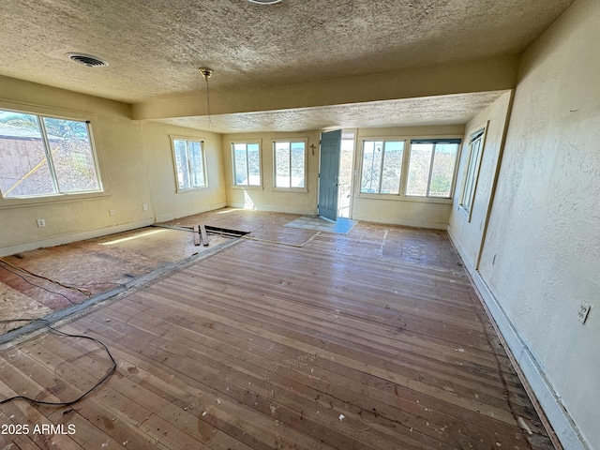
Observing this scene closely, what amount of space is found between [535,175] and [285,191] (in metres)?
5.50

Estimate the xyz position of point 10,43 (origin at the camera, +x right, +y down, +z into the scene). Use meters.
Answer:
(-2.81, -1.76, 2.27)

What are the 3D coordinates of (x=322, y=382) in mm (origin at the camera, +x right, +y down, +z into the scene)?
(156, 1066, 1590)

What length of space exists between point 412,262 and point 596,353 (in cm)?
240

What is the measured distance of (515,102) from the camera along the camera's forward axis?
98.3 inches

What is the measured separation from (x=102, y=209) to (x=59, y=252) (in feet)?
3.73

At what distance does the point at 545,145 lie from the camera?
1854 millimetres

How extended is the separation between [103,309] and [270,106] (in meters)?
3.30

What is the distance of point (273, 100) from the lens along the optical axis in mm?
3555

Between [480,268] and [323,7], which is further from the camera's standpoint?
[480,268]

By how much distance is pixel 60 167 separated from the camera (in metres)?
3.93

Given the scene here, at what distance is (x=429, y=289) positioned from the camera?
9.20 ft

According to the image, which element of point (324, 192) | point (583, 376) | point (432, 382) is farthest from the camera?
point (324, 192)

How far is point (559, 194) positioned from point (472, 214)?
6.70ft

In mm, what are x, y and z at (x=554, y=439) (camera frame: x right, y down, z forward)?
(1367, 1151, 1258)

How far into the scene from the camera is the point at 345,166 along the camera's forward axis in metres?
8.20

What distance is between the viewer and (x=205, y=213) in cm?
675

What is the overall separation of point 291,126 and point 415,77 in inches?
121

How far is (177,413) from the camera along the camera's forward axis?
1.37 meters

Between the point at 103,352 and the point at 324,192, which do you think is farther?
the point at 324,192

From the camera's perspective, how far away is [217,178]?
23.6ft

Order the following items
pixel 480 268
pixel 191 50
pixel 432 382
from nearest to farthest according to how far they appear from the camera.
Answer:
pixel 432 382 < pixel 191 50 < pixel 480 268

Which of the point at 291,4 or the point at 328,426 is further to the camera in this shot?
the point at 291,4
